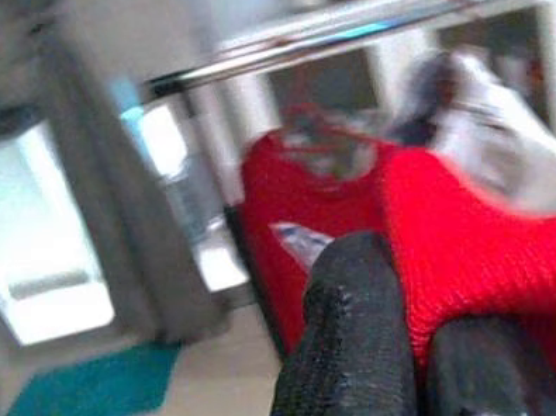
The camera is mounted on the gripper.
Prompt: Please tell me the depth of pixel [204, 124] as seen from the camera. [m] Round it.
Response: 0.69 metres.

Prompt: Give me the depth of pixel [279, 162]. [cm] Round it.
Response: 76 centimetres.

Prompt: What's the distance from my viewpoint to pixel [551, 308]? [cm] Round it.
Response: 6 centimetres.

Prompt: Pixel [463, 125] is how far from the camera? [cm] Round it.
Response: 63 centimetres.

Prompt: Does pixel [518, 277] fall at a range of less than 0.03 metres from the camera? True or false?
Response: False.

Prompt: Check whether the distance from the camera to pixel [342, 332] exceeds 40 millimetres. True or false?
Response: True.

